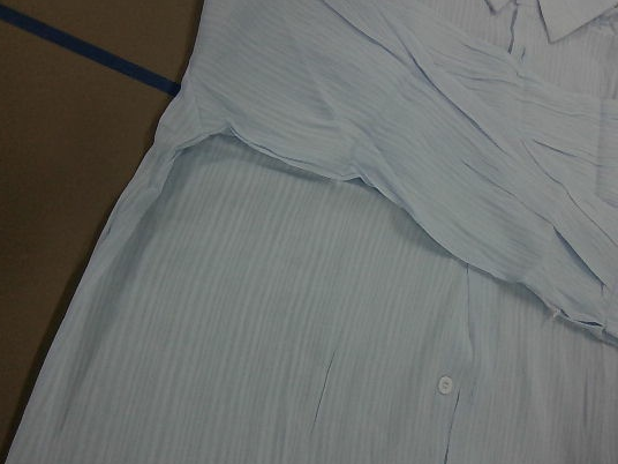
Judging by depth only, is pixel column 205, row 75 nearer to the viewer than pixel column 150, row 396? (Y/N)
N
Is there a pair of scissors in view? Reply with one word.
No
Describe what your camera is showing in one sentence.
A pale blue, finely striped shirt-like garment with a small white button lies with part of its fabric crossing over the front, on a brown surface marked with a dark blue strip.
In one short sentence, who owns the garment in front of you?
I can't tell from the photo who owns it.
